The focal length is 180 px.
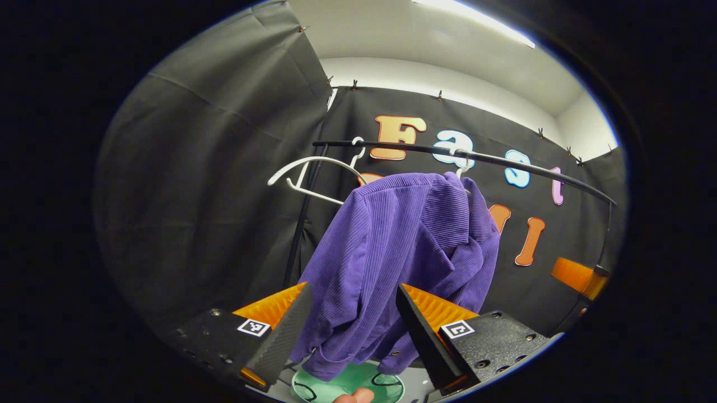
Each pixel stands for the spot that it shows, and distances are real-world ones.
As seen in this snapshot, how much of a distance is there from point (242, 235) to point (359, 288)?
57.5 cm

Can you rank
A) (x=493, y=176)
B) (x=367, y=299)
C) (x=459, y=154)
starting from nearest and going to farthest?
1. (x=367, y=299)
2. (x=459, y=154)
3. (x=493, y=176)

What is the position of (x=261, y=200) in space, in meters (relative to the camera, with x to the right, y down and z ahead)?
(-0.399, -0.012, 0.672)

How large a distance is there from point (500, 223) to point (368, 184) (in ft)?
2.695

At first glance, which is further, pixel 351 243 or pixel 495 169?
pixel 495 169

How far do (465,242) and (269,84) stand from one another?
0.793 m

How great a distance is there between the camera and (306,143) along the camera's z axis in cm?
89.2

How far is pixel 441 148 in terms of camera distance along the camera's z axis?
0.331 metres

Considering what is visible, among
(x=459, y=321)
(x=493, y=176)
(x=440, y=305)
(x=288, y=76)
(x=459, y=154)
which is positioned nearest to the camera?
(x=459, y=321)

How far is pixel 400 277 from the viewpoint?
11.06 inches

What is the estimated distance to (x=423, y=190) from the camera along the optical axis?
27.6 centimetres

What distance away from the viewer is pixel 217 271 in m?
0.447

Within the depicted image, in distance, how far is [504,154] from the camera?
2.472ft

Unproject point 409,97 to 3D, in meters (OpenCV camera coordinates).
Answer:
(0.329, -0.763, 0.921)

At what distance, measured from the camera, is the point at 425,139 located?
2.841 ft

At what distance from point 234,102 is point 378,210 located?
0.558m

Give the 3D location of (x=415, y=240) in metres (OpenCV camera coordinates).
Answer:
(0.100, 0.073, 0.288)

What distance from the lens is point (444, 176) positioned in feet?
0.968

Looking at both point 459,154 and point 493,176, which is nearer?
point 459,154

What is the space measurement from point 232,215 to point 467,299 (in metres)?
0.721

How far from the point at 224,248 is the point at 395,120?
1085mm

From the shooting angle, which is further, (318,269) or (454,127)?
(454,127)

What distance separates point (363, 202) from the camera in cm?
25.2
